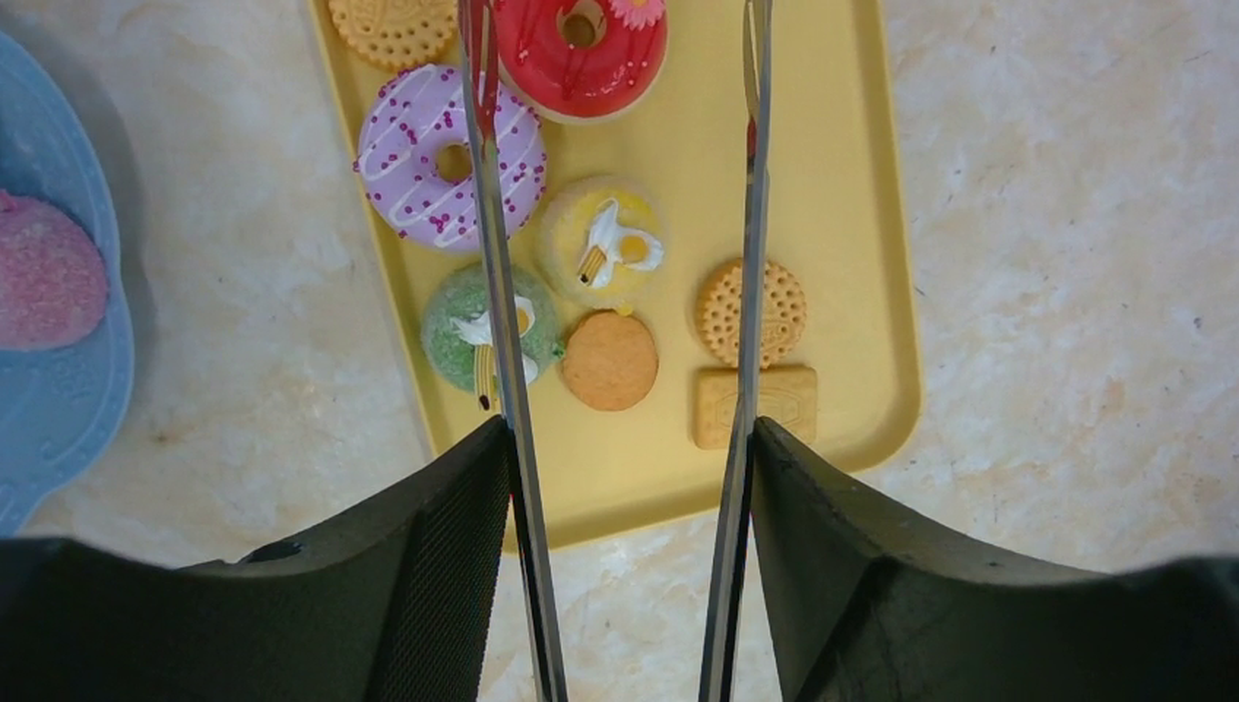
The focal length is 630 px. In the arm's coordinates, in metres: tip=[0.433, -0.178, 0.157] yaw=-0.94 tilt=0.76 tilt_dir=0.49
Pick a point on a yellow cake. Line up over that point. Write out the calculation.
Yellow cake: pixel (604, 237)
Where the gripper would land: (591, 363)
Error right in the image: about 0.003 m
Error up in the image: about 0.051 m
Image right, in the arm's axes = (cos(yaw), sin(yaw)) = (cos(-0.94), sin(-0.94)) = (0.590, -0.808)
Image up, in the arm's axes = (-sin(yaw), cos(yaw)) = (0.808, 0.590)
Move = error right * image right + error up * image up = 0.003 * (0.590, -0.808) + 0.051 * (0.808, 0.590) = (0.043, 0.028) m
New position = tip + move = (0.433, -0.178) + (0.043, 0.028) = (0.476, -0.150) m
Length of the move = sqrt(0.043^2 + 0.028^2) = 0.051 m
Lined up before the move (within 0.02 m)? 0.051 >= 0.02, so no
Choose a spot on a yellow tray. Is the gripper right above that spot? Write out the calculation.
Yellow tray: pixel (630, 476)
Where the gripper would land: (591, 363)
Error right in the image: about 0.019 m
Error up in the image: about -0.054 m
Image right, in the arm's axes = (cos(yaw), sin(yaw)) = (cos(-0.94), sin(-0.94)) = (0.590, -0.808)
Image up, in the arm's axes = (-sin(yaw), cos(yaw)) = (0.808, 0.590)
Move = error right * image right + error up * image up = 0.019 * (0.590, -0.808) + (-0.054) * (0.808, 0.590) = (-0.032, -0.047) m
New position = tip + move = (0.433, -0.178) + (-0.032, -0.047) = (0.401, -0.225) m
Length of the move = sqrt((-0.032)^2 + (-0.047)^2) = 0.057 m
Lined up (within 0.02 m)? 0.057 >= 0.02, so no
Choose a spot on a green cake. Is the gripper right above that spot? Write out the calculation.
Green cake: pixel (458, 306)
Where the gripper would land: (591, 363)
Error right in the image: about -0.052 m
Error up in the image: about 0.026 m
Image right, in the arm's axes = (cos(yaw), sin(yaw)) = (cos(-0.94), sin(-0.94)) = (0.590, -0.808)
Image up, in the arm's axes = (-sin(yaw), cos(yaw)) = (0.808, 0.590)
Move = error right * image right + error up * image up = -0.052 * (0.590, -0.808) + 0.026 * (0.808, 0.590) = (-0.010, 0.057) m
New position = tip + move = (0.433, -0.178) + (-0.010, 0.057) = (0.423, -0.121) m
Length of the move = sqrt((-0.010)^2 + 0.057^2) = 0.058 m
Lined up (within 0.02 m)? 0.058 >= 0.02, so no
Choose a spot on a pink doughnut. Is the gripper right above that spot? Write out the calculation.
Pink doughnut: pixel (415, 123)
Where the gripper would land: (591, 363)
Error right in the image: about -0.064 m
Error up in the image: about 0.090 m
Image right, in the arm's axes = (cos(yaw), sin(yaw)) = (cos(-0.94), sin(-0.94)) = (0.590, -0.808)
Image up, in the arm's axes = (-sin(yaw), cos(yaw)) = (0.808, 0.590)
Move = error right * image right + error up * image up = -0.064 * (0.590, -0.808) + 0.090 * (0.808, 0.590) = (0.035, 0.105) m
New position = tip + move = (0.433, -0.178) + (0.035, 0.105) = (0.468, -0.073) m
Length of the move = sqrt(0.035^2 + 0.105^2) = 0.111 m
Lined up (within 0.02 m)? 0.111 >= 0.02, so no
